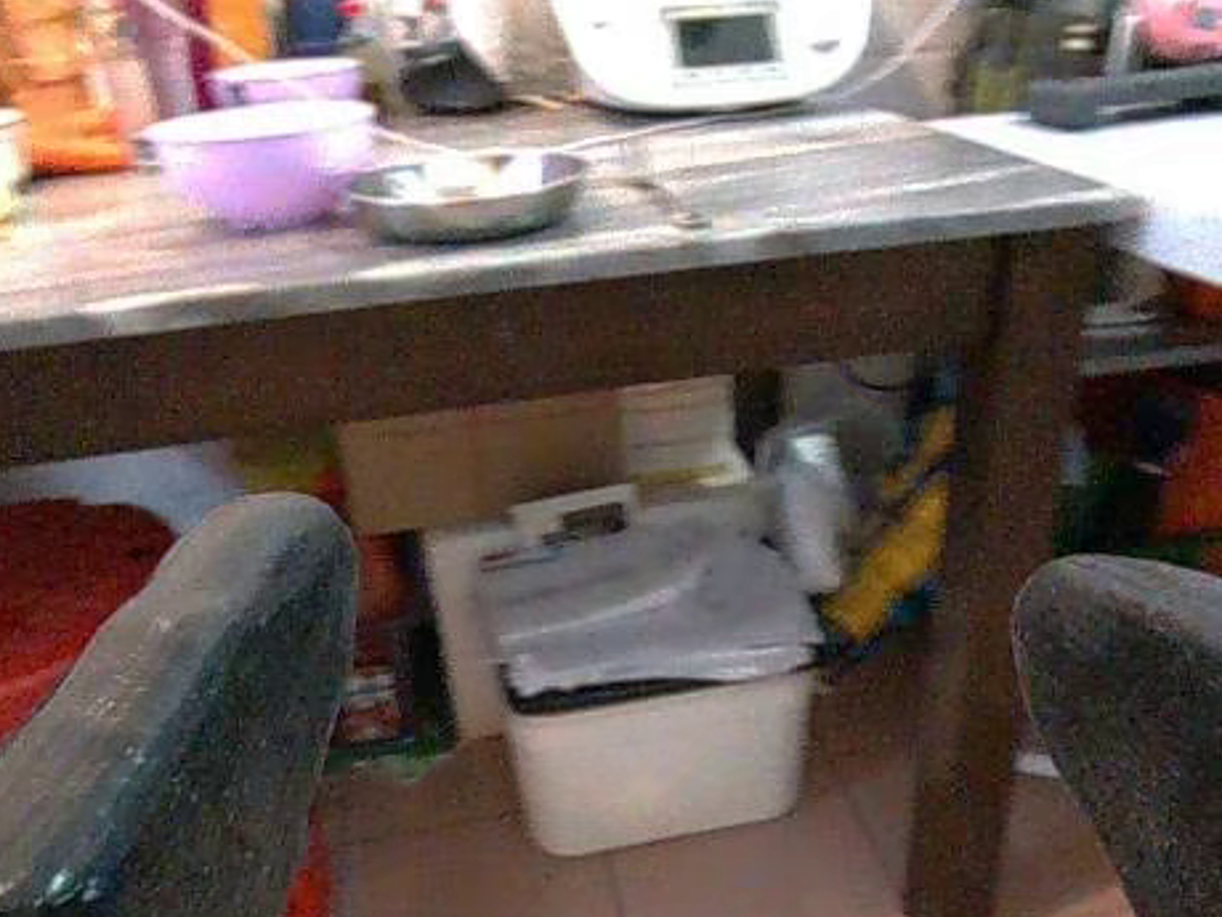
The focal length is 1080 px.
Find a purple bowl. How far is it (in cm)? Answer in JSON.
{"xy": [288, 78], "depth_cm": 94.7}
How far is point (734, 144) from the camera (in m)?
0.864
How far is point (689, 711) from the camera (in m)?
1.062
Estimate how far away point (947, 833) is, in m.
0.937
